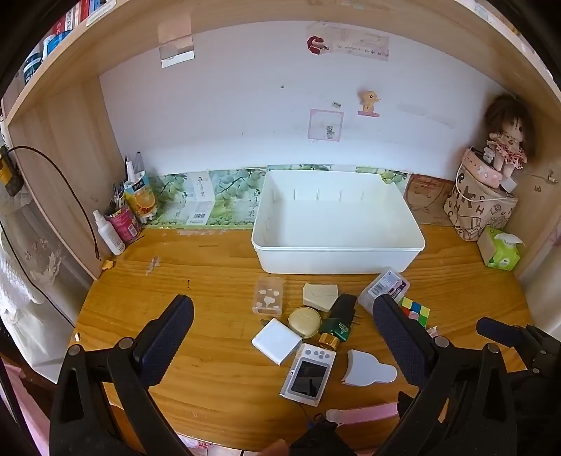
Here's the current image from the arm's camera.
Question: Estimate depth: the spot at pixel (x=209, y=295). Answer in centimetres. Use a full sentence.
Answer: The camera is separated from the spot at pixel (x=209, y=295) by 36.4 centimeters.

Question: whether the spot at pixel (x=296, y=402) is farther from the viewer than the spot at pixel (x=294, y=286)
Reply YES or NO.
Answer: NO.

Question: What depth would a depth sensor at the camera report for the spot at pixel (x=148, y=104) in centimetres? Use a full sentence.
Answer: The spot at pixel (x=148, y=104) lies at roughly 36.0 centimeters from the camera.

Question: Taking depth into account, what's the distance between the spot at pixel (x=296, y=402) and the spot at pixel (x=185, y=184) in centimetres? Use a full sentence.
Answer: Measured point to point, the spot at pixel (x=296, y=402) and the spot at pixel (x=185, y=184) are 54.2 centimeters apart.

